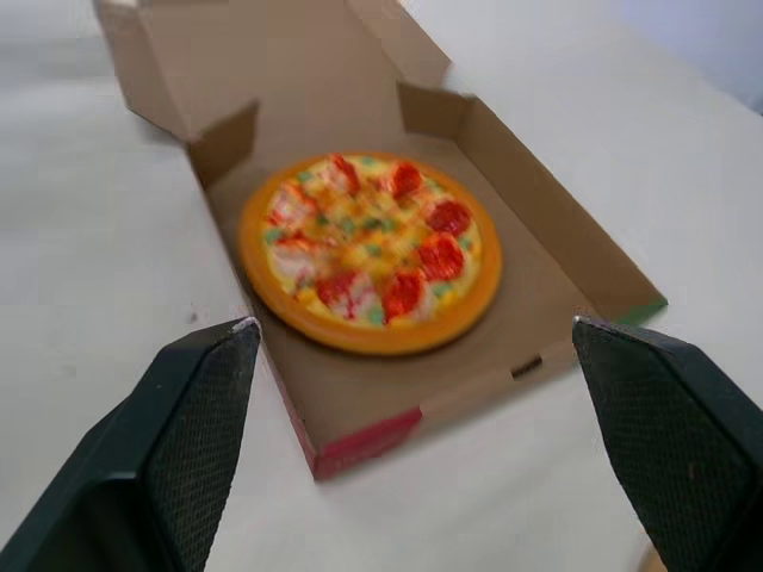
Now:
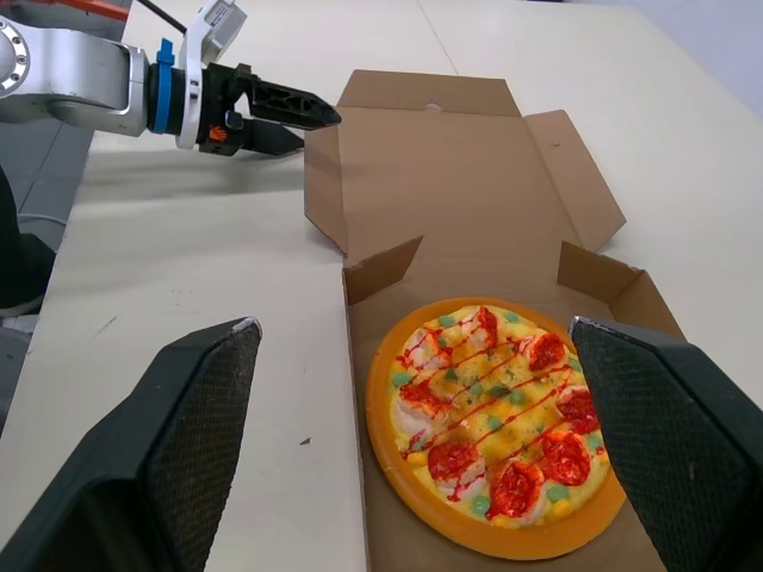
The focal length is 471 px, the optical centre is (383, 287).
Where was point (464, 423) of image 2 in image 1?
[345, 257]
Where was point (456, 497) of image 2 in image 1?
[351, 315]
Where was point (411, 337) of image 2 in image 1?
[274, 196]
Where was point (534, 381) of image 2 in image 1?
[400, 207]
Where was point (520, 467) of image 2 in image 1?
[403, 274]
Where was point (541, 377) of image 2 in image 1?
[405, 202]
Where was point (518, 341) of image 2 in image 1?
[377, 178]
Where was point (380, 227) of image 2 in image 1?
[216, 112]
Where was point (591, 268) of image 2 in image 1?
[429, 105]
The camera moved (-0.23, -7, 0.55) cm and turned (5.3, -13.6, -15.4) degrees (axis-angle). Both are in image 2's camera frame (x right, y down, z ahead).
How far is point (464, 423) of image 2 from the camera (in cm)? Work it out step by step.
Same point in image 1: (345, 257)
Lens distortion: small
Without the rotation = (345, 257) rotated by (-5.3, 13.6, 15.4) degrees = (460, 306)
Parallax in y = 306 − 423 = -117 px
Pixels from centre = 306 − 287 = 19 px
Depth = (focal length × move down − pixels from centre × move ahead) ÷ parallax = (471 × (-7) − 19 × 0.55) ÷ (-117) = (-3297 − 10.45) ÷ (-117) = -3307.45 ÷ (-117) = 28.3 cm
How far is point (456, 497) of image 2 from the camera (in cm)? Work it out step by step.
Same point in image 1: (351, 315)
Lens distortion: small
Without the rotation = (351, 315) rotated by (-5.3, 13.6, 15.4) degrees = (450, 365)
Parallax in y = 365 − 497 = -132 px
Pixels from centre = 365 − 287 = 78 px
Depth = (focal length × move down − pixels from centre × move ahead) ÷ parallax = (471 × (-7) − 78 × 0.55) ÷ (-132) = (-3297 − 42.9) ÷ (-132) = -3339.9 ÷ (-132) = 25.3 cm
